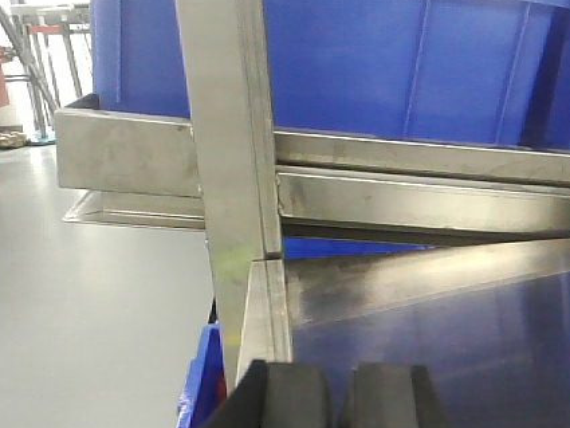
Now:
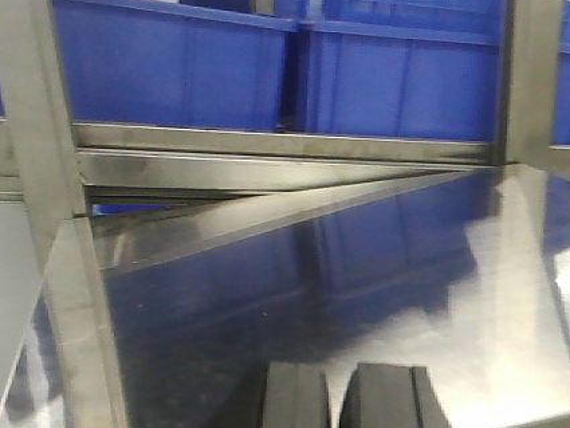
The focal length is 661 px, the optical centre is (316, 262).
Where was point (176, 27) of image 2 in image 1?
[408, 1]
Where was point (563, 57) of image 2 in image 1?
out of view
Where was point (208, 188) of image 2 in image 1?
[440, 227]
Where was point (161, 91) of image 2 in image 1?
[379, 89]
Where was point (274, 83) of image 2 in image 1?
[529, 80]
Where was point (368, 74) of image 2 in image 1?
out of view
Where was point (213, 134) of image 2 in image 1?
[451, 151]
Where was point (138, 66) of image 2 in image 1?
[354, 55]
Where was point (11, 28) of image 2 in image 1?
[207, 2]
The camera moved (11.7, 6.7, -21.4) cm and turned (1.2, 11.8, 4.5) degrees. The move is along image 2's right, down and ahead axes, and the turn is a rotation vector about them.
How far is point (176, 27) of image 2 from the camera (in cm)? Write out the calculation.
Same point in image 1: (408, 1)
Lens distortion: small
Corrected for the turn = (408, 1) rotated by (-1.2, -11.8, -4.5) degrees = (251, 17)
Shift in x = 251 - 176 = 75 px
Pixels from centre = 251 - 316 = -65 px
Depth = (focal length · move right - pixels from centre · move ahead) / shift = (661 · 11.7 - (-65) · (-21.4)) / 75 = (7733.7 - 1391) / 75 = 6342.7 / 75 = 84.6 cm
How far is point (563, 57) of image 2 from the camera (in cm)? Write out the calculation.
Same point in image 1: out of view, so can't triangulate
Depth by eye ≈ 95.2 cm
